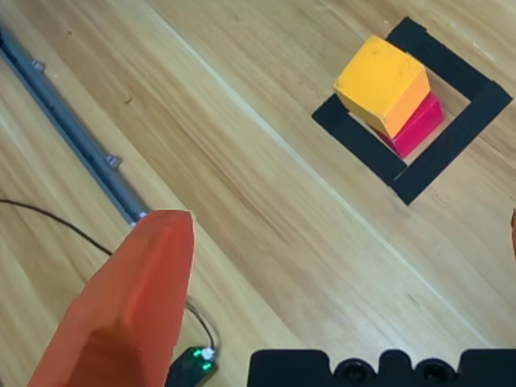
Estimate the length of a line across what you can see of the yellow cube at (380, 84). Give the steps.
Real size: about 4.9 cm
Edges: (350, 61), (415, 110)
Size in the image = sqrt((415 - 350)^2 + (110 - 61)^2) = 81 px
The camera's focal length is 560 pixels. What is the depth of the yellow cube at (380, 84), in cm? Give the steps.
Distance from the camera = focal length * real size / size in the image = 560 * 4.9 / 81 = 33.9 cm
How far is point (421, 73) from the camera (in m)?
0.322
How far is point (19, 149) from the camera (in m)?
0.496
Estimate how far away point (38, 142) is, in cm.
49.0
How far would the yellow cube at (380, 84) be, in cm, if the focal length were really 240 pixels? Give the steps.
Distance from the camera = focal length * real size / size in the image = 240 * 4.9 / 81 = 14.5 cm
